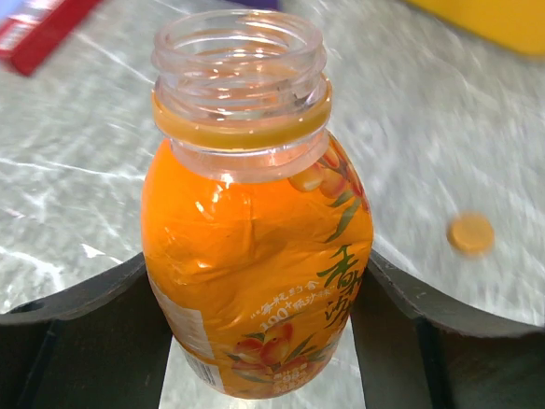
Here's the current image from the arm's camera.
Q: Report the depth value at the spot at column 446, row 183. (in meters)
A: About 0.370 meters.
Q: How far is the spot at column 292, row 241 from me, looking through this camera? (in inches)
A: Maybe 3.4 inches.
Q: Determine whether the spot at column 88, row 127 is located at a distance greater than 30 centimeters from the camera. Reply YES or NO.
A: YES
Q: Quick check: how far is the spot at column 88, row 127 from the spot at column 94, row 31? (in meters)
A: Approximately 0.171 meters.
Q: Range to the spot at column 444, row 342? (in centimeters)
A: It's about 6.0 centimeters away.
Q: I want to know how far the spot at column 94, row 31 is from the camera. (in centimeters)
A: Estimated at 51.6 centimeters.
